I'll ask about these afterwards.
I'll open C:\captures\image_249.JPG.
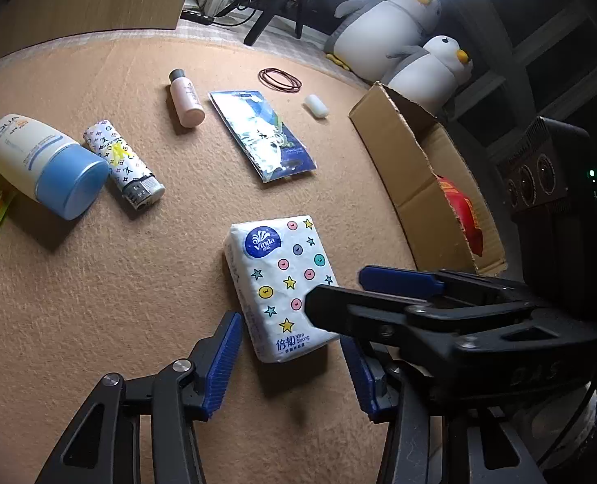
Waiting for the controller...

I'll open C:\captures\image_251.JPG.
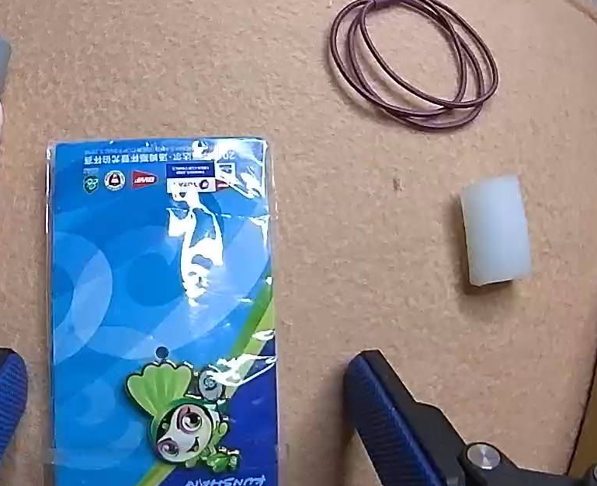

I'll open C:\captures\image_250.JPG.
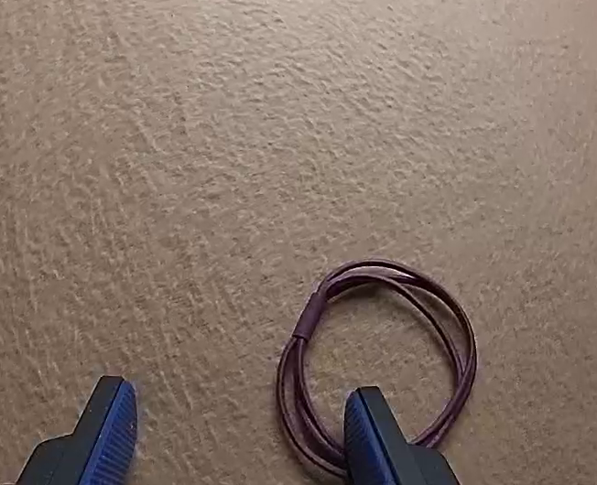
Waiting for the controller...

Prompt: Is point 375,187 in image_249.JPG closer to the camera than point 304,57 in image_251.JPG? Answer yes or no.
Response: no

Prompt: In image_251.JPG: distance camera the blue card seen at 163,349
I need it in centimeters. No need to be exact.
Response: 11 centimeters

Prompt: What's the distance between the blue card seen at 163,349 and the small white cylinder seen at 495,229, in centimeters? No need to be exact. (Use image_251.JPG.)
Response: 10 centimeters

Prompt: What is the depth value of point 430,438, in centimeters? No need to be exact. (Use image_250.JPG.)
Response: 13 centimeters

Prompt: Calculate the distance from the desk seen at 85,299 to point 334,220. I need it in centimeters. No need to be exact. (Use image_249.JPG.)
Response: 18 centimeters

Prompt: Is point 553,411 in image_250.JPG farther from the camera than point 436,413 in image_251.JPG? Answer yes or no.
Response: yes

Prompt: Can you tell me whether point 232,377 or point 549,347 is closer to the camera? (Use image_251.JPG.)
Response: point 232,377

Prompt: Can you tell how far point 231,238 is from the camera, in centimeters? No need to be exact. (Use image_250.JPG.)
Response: 14 centimeters

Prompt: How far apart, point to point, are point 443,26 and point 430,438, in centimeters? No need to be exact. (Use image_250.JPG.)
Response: 15 centimeters

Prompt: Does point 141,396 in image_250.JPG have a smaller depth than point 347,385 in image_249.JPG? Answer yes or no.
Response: yes

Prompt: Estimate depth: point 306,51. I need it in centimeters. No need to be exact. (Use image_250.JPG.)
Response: 18 centimeters

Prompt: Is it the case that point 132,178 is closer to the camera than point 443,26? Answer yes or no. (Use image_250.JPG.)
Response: yes

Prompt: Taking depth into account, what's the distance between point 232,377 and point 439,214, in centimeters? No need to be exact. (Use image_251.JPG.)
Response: 8 centimeters

